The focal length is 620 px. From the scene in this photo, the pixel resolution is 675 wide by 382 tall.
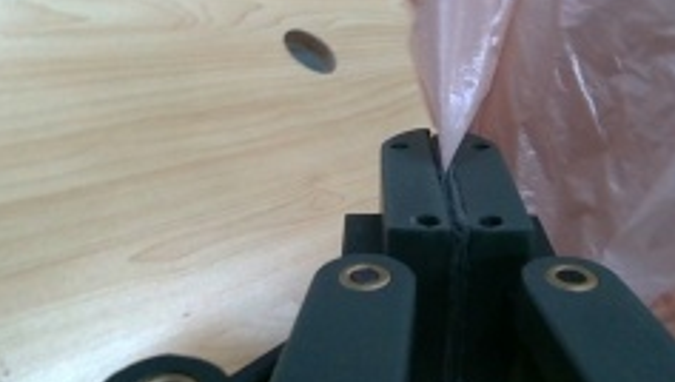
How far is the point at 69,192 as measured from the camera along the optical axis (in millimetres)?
315

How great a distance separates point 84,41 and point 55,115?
6.6cm

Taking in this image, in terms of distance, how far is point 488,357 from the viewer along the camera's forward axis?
88 mm

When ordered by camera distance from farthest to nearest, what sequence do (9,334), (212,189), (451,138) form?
1. (212,189)
2. (9,334)
3. (451,138)

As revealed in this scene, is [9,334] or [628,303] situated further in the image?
[9,334]

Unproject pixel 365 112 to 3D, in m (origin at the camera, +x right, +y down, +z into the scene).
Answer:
(0.024, -0.063, 0.497)

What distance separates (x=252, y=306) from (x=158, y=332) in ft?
0.171

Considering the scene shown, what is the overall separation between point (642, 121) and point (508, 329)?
0.066m

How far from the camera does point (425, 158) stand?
108mm

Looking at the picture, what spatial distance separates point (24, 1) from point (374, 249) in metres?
0.361

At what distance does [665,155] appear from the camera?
0.399ft

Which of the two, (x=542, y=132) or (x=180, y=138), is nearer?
(x=542, y=132)

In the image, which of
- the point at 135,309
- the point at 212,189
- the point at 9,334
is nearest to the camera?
the point at 9,334

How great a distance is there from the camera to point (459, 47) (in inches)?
4.61

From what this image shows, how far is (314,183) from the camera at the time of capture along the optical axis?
0.412 metres

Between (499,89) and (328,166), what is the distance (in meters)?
0.303

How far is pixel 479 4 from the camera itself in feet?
0.402

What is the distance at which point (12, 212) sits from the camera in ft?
0.963

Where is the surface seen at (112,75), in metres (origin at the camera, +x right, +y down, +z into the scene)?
(-0.132, -0.068, 0.378)

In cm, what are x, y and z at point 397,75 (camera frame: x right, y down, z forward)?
(5.6, -10.5, 56.1)

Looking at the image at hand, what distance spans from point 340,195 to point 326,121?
0.228ft

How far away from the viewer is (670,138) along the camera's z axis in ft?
0.397

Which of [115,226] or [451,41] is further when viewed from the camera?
[115,226]
